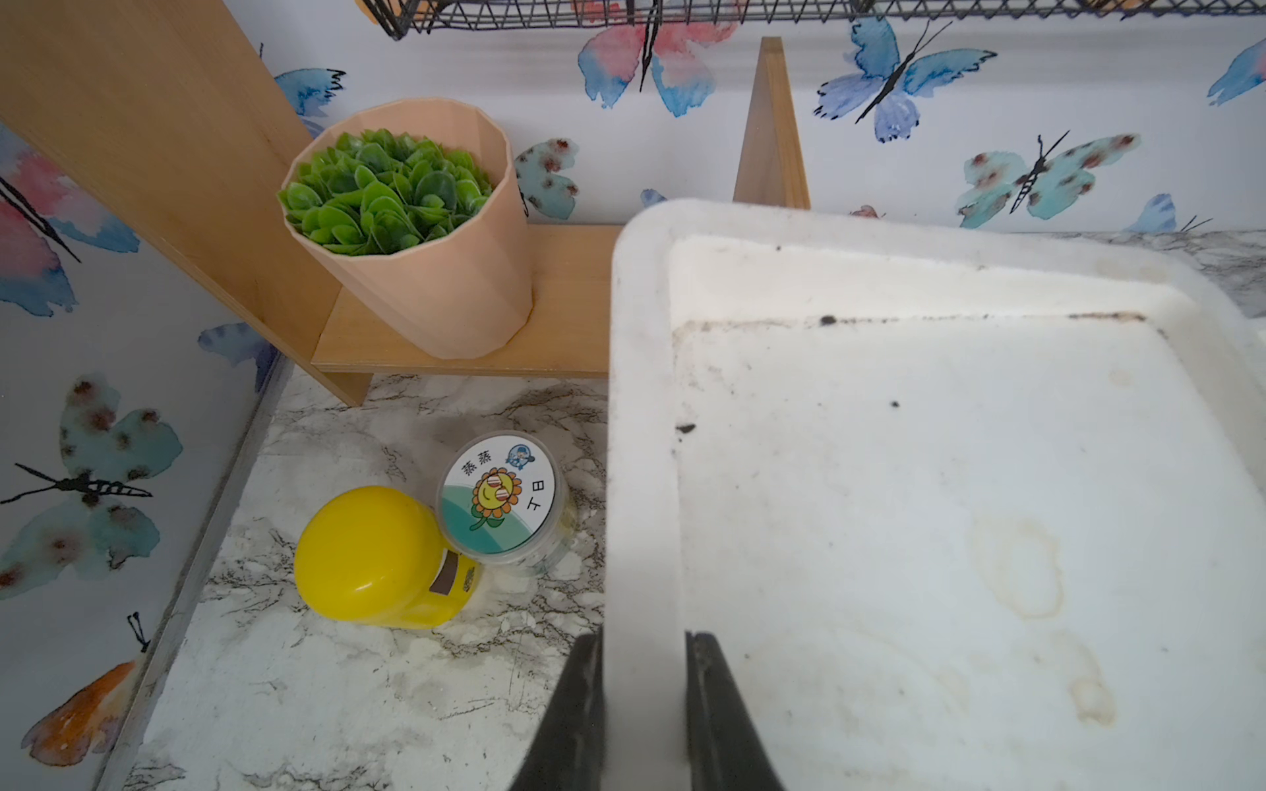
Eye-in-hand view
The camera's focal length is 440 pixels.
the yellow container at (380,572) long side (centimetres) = 11.3
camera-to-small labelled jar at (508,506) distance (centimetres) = 28.5
